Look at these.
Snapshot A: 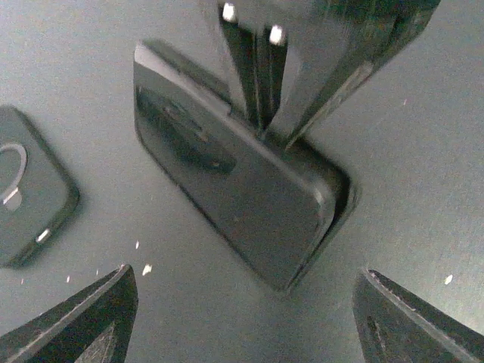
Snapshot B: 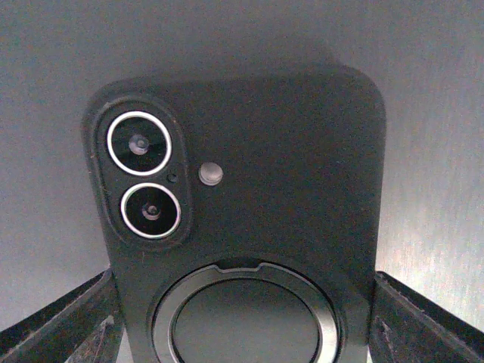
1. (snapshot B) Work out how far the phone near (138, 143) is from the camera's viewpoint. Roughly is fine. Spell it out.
Seventy-six millimetres
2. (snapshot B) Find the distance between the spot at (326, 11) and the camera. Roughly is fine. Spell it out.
Eighty millimetres
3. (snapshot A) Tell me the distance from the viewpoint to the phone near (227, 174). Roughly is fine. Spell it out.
One hundred forty-two millimetres
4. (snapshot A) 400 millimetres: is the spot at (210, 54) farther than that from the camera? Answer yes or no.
No
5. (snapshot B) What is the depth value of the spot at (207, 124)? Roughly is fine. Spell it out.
Seventy-six millimetres
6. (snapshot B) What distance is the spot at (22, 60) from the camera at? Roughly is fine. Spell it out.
Eighty-five millimetres
